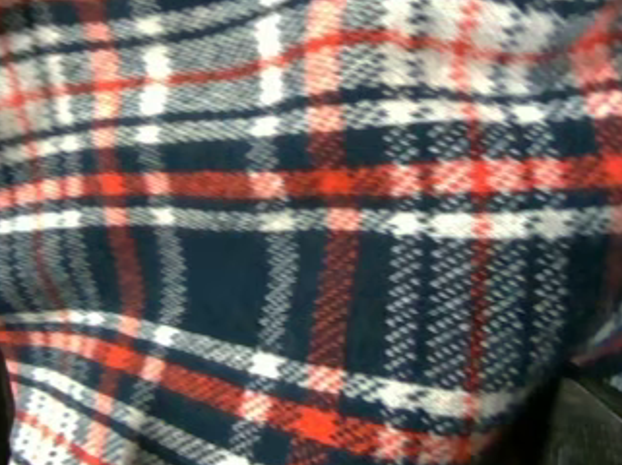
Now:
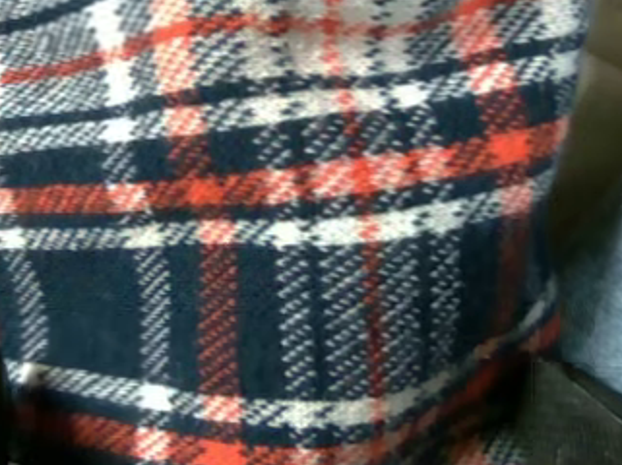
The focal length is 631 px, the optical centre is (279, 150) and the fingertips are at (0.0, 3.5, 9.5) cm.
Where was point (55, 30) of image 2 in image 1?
[220, 40]
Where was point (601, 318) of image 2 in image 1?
out of view
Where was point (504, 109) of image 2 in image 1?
[620, 133]
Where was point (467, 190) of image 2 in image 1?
[579, 203]
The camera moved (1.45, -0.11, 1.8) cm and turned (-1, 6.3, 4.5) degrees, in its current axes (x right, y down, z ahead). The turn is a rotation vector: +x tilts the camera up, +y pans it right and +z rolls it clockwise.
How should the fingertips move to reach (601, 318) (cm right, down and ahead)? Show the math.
Same point in image 1: out of view, so can't triangulate
Depth by eye ~ 9.4 cm
Right of the camera = (x - centre x) * depth / focal length = (601 - 279) * 9.4 / 631 = 4.8 cm
Down from the camera = (y - centre y) * depth / focal length = (318 - 150) * 9.4 / 631 = 2.5 cm
From the fingertips = (right, down, depth) - fingertips = (4.8, 2.5, 9.4) - (0.0, 3.5, 9.5) = (4.8, -1.0, -0.1) cm
Between the fingers? maybe
